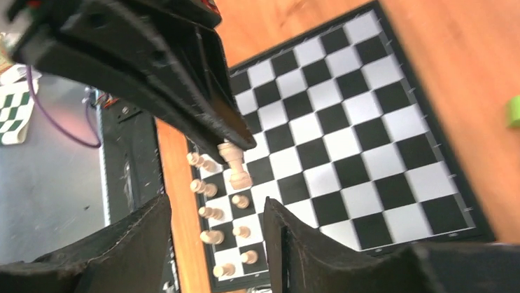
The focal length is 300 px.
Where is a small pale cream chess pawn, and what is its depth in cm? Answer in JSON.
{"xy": [207, 212], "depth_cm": 40.1}
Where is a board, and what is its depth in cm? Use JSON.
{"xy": [351, 160], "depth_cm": 35.7}
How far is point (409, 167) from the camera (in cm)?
32.9
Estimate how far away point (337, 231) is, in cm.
34.5
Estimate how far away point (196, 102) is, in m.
0.163
